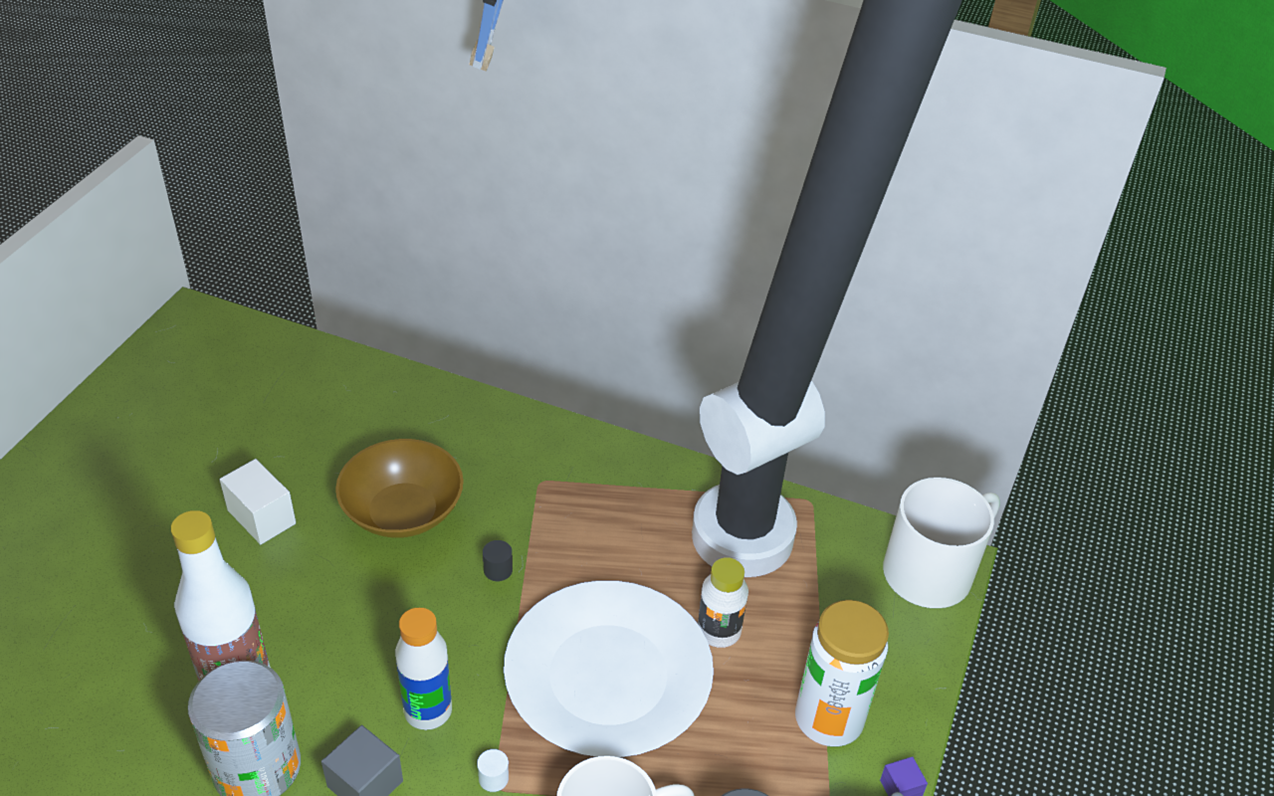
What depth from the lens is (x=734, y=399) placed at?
1.160m

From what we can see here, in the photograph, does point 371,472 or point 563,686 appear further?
point 371,472

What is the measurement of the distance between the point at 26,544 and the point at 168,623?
18.2 centimetres

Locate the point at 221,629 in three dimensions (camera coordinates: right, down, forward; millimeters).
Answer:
(-336, 187, 1055)

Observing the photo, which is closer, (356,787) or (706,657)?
(356,787)

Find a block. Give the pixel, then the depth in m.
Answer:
(258, 500), 1.266 m

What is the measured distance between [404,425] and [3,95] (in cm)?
249.3

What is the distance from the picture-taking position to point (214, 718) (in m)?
1.024

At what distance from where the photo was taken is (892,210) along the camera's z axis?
1434 mm

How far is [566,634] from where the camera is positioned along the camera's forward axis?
122.1 cm

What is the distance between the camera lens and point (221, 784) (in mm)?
1071

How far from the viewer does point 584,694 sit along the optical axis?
1.178 m

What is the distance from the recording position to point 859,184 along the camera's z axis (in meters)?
0.930

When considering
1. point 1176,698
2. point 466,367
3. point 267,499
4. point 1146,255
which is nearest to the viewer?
point 267,499

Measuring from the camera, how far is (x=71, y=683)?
1.167 meters

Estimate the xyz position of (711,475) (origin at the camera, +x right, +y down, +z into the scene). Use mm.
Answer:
(79, 82, 1384)

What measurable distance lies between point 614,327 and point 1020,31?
84.7cm

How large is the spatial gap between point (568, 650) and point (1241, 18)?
9.826 feet
